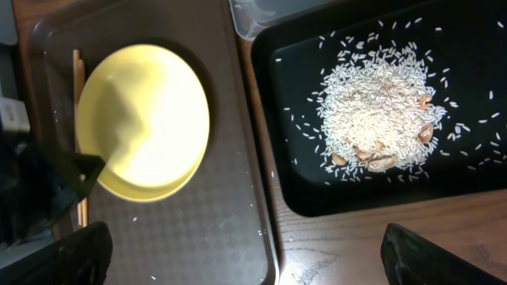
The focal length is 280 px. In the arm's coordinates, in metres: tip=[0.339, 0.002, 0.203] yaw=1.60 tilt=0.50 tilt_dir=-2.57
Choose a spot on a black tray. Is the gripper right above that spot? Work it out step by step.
Black tray: pixel (471, 46)
Where the gripper would land: (296, 178)
Offset right in the picture ≈ 0.158 m
Offset up in the picture ≈ 0.126 m
Picture right, in the arm's axes = (cos(yaw), sin(yaw)) = (cos(1.60), sin(1.60)) = (-0.029, 1.000)
Picture up, in the arm's axes = (-sin(yaw), cos(yaw)) = (-1.000, -0.029)
Move = offset right × picture right + offset up × picture up = 0.158 × (-0.029, 1.000) + 0.126 × (-1.000, -0.029) = (-0.131, 0.154) m
Goal = tip + move = (0.339, 0.002) + (-0.131, 0.154) = (0.208, 0.156) m
Length of the move = √((-0.131)² + 0.154²) = 0.202 m
Lined up (within 0.02 m)? 0.202 ≥ 0.02, so no
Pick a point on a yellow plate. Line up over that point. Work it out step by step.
Yellow plate: pixel (142, 126)
Where the gripper would land: (296, 178)
Offset right in the picture ≈ -0.192 m
Offset up in the picture ≈ 0.059 m
Picture right, in the arm's axes = (cos(yaw), sin(yaw)) = (cos(1.60), sin(1.60)) = (-0.029, 1.000)
Picture up, in the arm's axes = (-sin(yaw), cos(yaw)) = (-1.000, -0.029)
Move = offset right × picture right + offset up × picture up = -0.192 × (-0.029, 1.000) + 0.059 × (-1.000, -0.029) = (-0.053, -0.194) m
Goal = tip + move = (0.339, 0.002) + (-0.053, -0.194) = (0.286, -0.192) m
Length of the move = √((-0.053)² + (-0.194)²) = 0.201 m
Already lined up (within 0.02 m)? 0.201 ≥ 0.02, so no
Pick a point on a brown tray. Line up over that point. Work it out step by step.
Brown tray: pixel (195, 242)
Where the gripper would land: (296, 178)
Offset right in the picture ≈ -0.120 m
Offset up in the picture ≈ -0.083 m
Picture right, in the arm's axes = (cos(yaw), sin(yaw)) = (cos(1.60), sin(1.60)) = (-0.029, 1.000)
Picture up, in the arm's axes = (-sin(yaw), cos(yaw)) = (-1.000, -0.029)
Move = offset right × picture right + offset up × picture up = -0.120 × (-0.029, 1.000) + (-0.083) × (-1.000, -0.029) = (0.086, -0.118) m
Goal = tip + move = (0.339, 0.002) + (0.086, -0.118) = (0.425, -0.116) m
Length of the move = √(0.086² + (-0.118)²) = 0.146 m
Already lined up (within 0.02 m)? 0.146 ≥ 0.02, so no
